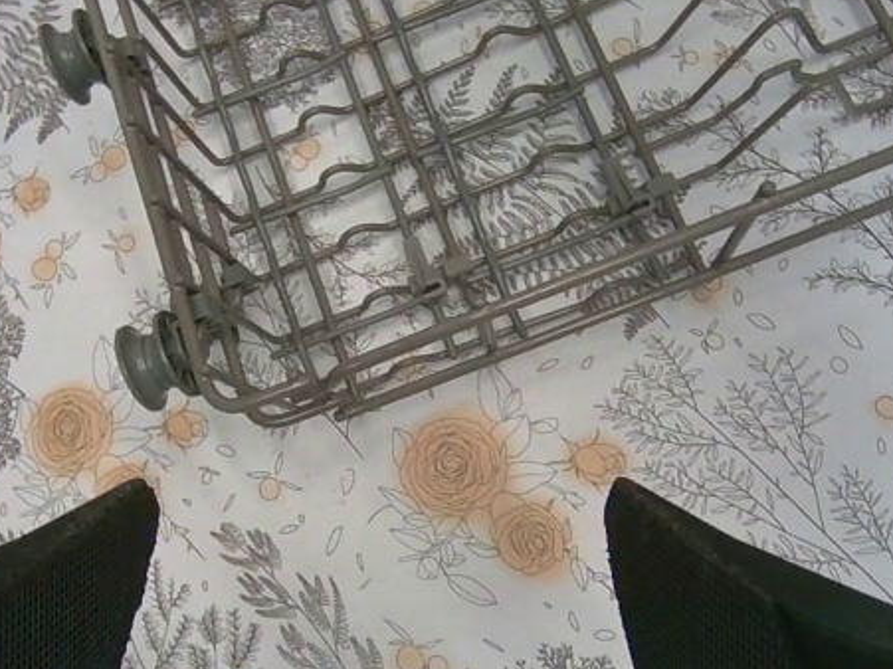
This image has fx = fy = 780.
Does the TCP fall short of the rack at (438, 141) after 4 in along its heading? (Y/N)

Y

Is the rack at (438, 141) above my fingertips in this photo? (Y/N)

Y

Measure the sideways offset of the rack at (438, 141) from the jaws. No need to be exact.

Right by 2 cm

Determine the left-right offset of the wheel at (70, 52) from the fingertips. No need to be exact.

Left by 11 cm

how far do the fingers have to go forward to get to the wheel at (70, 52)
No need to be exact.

18 cm

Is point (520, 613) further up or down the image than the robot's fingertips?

Down

